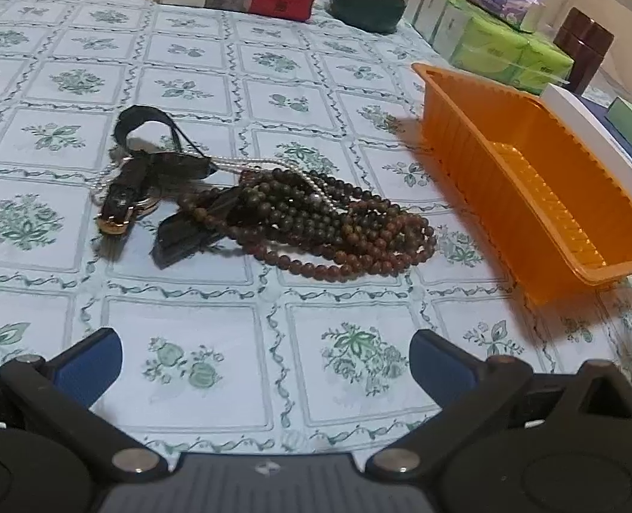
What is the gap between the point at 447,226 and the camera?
0.34 metres

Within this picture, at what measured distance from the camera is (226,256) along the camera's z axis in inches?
10.11

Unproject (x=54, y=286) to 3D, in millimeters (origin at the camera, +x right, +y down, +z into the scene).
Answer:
(-134, 18, 202)

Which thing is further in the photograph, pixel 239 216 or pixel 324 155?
pixel 324 155

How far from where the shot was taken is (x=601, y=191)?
15.55 inches

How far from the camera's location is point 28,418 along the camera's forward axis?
7.1 cm

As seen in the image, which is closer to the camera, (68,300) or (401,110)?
(68,300)

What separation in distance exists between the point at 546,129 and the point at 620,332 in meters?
0.25

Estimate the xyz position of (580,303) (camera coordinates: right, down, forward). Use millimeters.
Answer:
(226, 43, 330)

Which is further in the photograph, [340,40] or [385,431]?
[340,40]

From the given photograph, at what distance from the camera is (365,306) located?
263mm

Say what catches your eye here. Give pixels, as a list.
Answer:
- empty orange tray (540, 198)

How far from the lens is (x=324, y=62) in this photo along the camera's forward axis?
47.0cm

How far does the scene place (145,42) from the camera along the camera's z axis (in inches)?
15.57

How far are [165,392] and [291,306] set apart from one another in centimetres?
8.5

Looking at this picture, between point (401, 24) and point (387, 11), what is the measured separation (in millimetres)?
90

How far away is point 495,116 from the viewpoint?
17.71 inches

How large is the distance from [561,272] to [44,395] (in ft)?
0.98
